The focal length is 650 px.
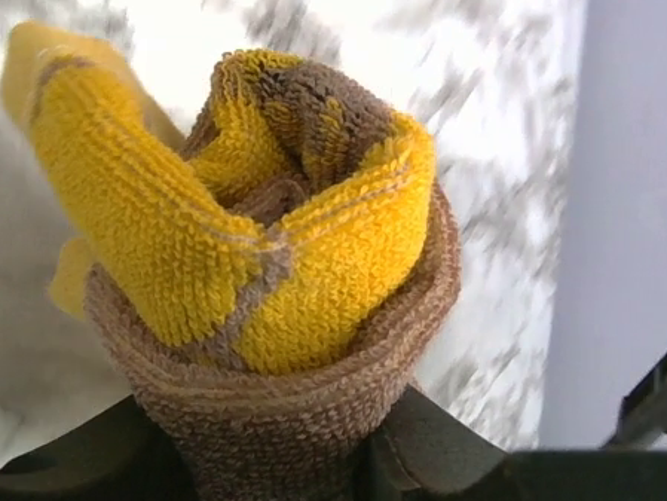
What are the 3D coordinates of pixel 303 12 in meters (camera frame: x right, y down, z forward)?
(-0.012, -0.094, 0.255)

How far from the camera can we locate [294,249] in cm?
7.7

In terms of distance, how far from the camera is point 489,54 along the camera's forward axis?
1.525 ft

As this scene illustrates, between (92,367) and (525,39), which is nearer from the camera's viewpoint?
(92,367)

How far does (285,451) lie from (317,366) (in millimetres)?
12

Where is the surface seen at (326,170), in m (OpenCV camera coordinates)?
(-0.001, -0.012, 0.095)

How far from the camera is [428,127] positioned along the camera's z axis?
1.239 ft

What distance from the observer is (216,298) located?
77mm

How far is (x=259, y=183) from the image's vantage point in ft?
0.322

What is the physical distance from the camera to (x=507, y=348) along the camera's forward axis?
23.42 inches

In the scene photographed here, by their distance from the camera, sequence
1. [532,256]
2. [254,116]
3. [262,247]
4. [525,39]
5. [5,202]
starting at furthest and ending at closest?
1. [532,256]
2. [525,39]
3. [5,202]
4. [254,116]
5. [262,247]

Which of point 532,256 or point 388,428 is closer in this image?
point 388,428

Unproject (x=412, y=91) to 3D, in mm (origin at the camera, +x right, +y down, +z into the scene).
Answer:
(42, -86, 353)

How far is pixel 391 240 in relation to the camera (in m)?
0.084

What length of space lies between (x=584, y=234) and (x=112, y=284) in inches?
30.35

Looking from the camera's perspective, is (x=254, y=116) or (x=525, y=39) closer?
(x=254, y=116)

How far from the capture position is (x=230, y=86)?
96 mm

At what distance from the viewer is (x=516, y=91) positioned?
0.533m

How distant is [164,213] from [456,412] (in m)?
0.439

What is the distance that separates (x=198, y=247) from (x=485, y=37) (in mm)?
422

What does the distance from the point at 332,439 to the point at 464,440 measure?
17 millimetres

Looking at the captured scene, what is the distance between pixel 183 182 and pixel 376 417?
0.133ft

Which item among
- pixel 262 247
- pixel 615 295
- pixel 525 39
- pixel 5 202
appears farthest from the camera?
pixel 615 295
